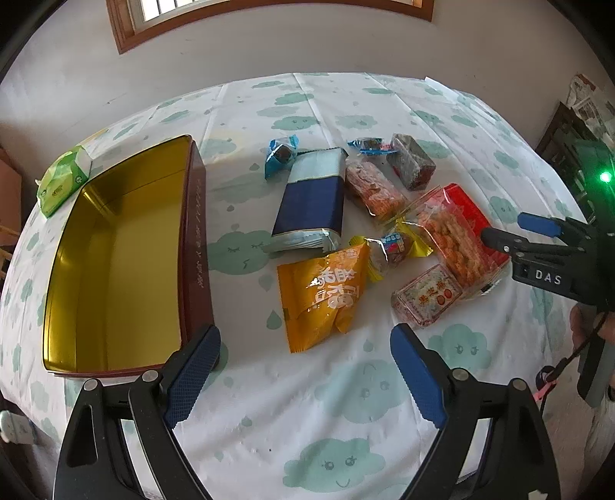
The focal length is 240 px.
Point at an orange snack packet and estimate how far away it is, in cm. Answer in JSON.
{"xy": [321, 290], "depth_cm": 14.9}
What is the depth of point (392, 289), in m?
0.176
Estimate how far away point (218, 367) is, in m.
0.150
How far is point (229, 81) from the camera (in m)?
0.870
